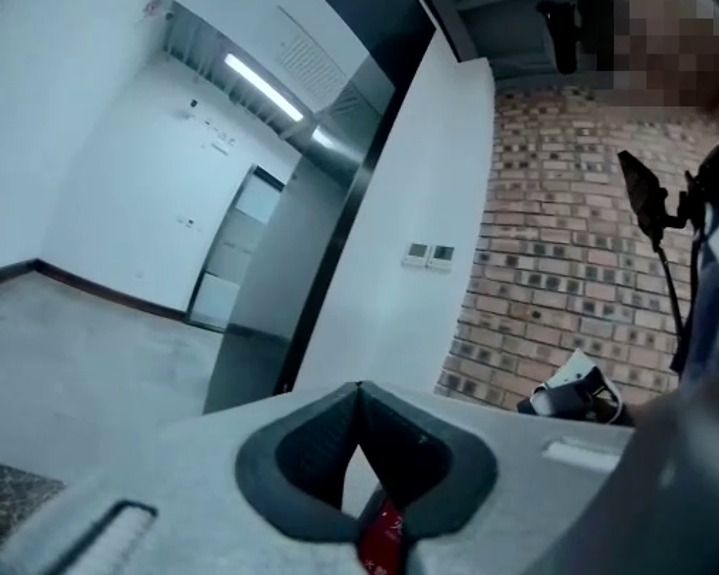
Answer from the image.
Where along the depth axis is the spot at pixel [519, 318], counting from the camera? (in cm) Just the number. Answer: 63.8
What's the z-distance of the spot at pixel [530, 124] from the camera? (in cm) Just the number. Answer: 74.7
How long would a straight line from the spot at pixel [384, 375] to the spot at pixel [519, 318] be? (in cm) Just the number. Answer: 50.8
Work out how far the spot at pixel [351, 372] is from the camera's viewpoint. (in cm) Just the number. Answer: 66.4
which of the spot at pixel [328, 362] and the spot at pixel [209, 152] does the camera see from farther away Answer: spot at pixel [209, 152]
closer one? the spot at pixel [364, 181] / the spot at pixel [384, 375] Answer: spot at pixel [364, 181]
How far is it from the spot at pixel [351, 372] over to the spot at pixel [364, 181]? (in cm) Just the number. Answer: 57.7
